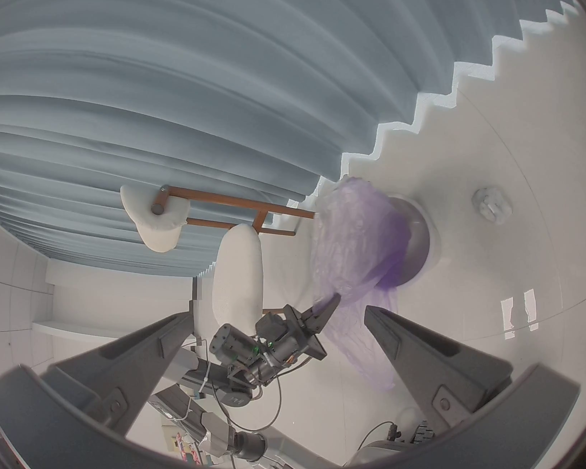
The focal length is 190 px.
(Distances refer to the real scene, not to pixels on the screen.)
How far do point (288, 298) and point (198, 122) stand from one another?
3.135 feet

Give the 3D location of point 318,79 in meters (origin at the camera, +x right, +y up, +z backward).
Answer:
(0.083, 0.455, -0.446)

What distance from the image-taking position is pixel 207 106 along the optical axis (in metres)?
0.44

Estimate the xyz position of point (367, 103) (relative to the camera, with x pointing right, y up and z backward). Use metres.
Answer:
(0.269, 0.449, -0.539)

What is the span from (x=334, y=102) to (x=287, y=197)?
20.13 inches

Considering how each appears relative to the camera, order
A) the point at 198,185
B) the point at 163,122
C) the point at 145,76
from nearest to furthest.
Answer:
the point at 145,76 → the point at 163,122 → the point at 198,185

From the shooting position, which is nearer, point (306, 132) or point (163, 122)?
point (163, 122)

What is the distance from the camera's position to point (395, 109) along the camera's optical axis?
1.646 ft

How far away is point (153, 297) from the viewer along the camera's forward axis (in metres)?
2.77

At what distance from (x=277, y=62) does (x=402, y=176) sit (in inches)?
21.35

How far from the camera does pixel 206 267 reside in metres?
2.33

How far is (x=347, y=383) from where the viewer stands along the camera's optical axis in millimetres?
652

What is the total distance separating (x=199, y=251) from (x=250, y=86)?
5.371 feet

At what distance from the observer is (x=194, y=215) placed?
98.9cm

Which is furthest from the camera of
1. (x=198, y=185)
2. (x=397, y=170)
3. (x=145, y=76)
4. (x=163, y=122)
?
(x=198, y=185)

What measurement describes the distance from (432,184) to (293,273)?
31.22 inches

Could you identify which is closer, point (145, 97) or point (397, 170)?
point (145, 97)

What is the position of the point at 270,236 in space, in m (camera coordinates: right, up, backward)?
(-0.155, -0.015, -1.261)

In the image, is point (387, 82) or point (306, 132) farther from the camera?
point (306, 132)

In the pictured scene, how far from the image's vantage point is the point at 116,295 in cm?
241.3

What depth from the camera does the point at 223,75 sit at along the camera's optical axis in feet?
1.20

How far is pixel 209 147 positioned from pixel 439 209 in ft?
2.61

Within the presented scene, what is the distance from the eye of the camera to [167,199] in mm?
375
